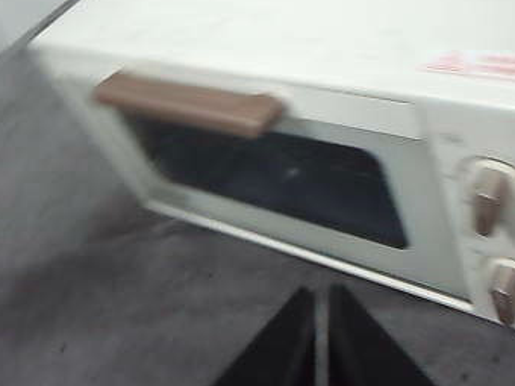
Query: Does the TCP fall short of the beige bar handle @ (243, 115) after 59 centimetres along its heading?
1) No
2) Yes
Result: 1
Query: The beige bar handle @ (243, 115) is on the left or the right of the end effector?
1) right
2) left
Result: 2
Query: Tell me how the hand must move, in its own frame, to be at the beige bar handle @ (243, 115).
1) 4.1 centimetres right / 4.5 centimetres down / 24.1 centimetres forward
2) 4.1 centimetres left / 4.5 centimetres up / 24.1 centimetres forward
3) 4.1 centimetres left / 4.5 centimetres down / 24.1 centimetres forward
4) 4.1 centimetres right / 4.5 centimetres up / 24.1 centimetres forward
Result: 3
